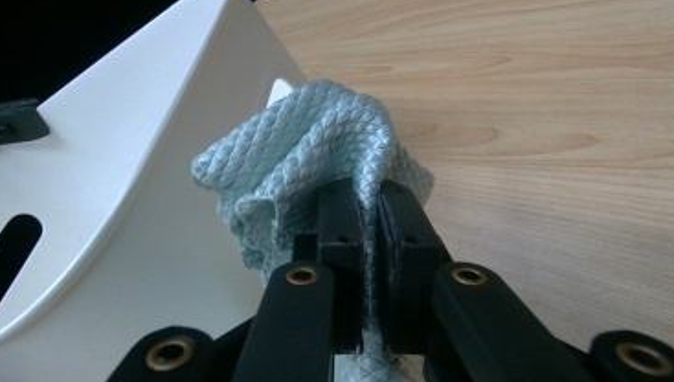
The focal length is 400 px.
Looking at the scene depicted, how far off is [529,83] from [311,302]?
9.26 inches

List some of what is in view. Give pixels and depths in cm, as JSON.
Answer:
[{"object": "bunched light blue-green cloth", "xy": [309, 151], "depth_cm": 9.7}]

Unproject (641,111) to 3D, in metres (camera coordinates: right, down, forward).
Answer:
(0.149, -0.039, 0.200)

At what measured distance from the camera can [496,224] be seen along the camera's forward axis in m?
0.205

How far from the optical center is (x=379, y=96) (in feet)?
1.061

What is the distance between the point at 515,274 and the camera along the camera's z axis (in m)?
0.185

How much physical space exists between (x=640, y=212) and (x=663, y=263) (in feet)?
0.080

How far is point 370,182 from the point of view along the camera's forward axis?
100 millimetres

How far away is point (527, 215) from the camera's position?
0.199 m

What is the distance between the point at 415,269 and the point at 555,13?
0.270 metres

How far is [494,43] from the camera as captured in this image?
0.943ft

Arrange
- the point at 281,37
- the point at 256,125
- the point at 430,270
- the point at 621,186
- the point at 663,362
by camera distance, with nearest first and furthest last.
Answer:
the point at 663,362
the point at 430,270
the point at 256,125
the point at 621,186
the point at 281,37

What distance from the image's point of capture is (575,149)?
206 mm

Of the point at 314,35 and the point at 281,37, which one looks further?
the point at 281,37

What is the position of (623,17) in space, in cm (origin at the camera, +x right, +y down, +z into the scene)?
(16.7, -10.1, 23.9)

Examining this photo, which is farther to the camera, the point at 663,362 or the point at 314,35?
the point at 314,35

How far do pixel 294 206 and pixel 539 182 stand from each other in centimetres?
15.7

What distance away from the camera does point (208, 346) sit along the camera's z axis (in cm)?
5.7
